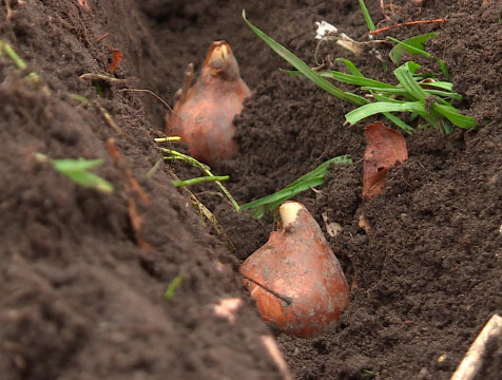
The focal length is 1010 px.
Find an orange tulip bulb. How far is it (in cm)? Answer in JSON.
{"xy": [296, 276], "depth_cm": 35.6}
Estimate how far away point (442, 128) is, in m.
0.379
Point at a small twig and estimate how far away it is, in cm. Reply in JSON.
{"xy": [206, 214], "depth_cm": 36.4}
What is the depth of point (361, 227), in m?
0.378
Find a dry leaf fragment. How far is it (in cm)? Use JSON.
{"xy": [381, 156], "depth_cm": 38.2}
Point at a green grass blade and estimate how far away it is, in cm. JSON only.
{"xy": [302, 65], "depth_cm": 41.9}
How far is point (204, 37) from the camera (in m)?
0.552
